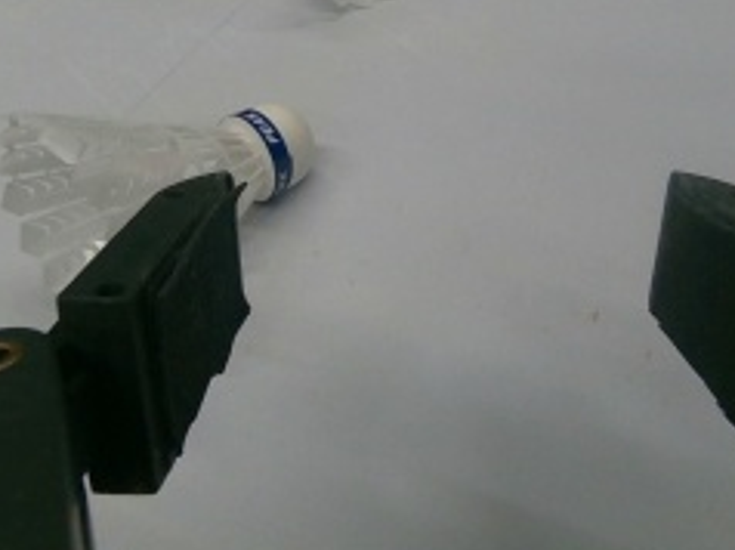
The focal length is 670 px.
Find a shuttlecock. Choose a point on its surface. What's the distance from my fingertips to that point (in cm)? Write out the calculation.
Where the fingertips would meet: at (447, 239), depth: about 11.2 cm
Shuttlecock: at (134, 162), depth: about 15.0 cm
Ahead = object depth - fingertip depth = 15.0 - 11.2 = 3.8 cm
Right of the fingertips: about -6.7 cm
Down from the fingertips: about -1.5 cm
Straight-line distance = sqrt(ahead^2 + right^2 + down^2) = sqrt(3.8^2 + (-6.7)^2 + (-1.5)^2) = 7.8 cm
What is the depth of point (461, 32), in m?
0.253
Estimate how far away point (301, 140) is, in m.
0.191
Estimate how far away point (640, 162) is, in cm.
19.3
